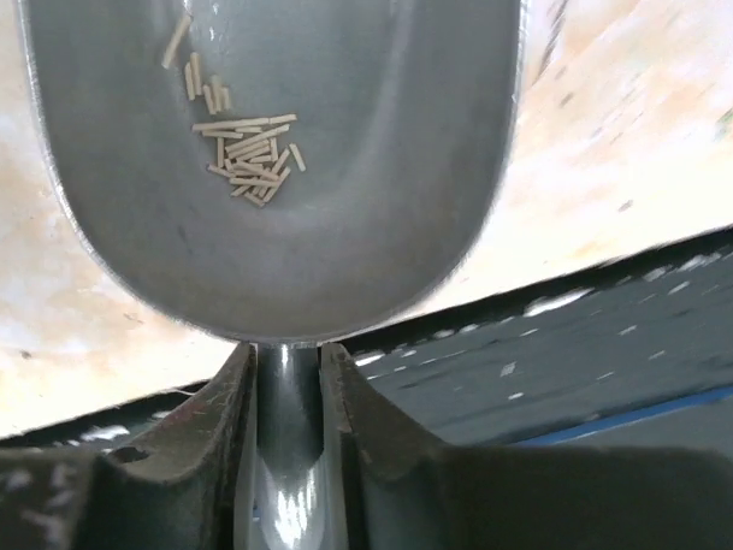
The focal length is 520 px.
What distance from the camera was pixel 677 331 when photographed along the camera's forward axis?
180 millimetres

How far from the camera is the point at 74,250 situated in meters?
0.14

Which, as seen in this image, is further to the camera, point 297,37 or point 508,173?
point 508,173

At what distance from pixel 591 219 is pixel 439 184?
0.06 m

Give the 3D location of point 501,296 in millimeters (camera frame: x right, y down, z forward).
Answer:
(41, 7, 165)

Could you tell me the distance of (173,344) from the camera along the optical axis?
15.7cm

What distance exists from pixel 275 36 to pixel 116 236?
0.06 m

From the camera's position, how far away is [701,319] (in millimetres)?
178

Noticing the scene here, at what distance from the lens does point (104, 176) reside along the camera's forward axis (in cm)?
10.6

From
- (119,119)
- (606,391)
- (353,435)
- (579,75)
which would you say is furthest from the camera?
(606,391)

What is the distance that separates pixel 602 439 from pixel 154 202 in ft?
0.58

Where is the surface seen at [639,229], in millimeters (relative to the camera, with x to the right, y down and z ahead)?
(78, -13, 158)

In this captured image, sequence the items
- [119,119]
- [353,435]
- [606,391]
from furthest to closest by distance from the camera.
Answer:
[606,391] > [119,119] > [353,435]

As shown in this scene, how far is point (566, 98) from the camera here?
0.13 meters

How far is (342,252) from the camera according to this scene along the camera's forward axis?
0.407ft

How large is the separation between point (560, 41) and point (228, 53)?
3.00 inches

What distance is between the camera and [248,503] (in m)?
0.09

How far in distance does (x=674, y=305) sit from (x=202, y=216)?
5.79 inches

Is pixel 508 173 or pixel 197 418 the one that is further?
pixel 508 173

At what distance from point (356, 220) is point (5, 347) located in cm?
11.7

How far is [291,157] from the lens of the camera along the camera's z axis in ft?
0.41

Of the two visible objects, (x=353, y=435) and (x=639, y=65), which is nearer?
(x=353, y=435)

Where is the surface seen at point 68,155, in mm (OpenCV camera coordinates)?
(-61, -25, 101)
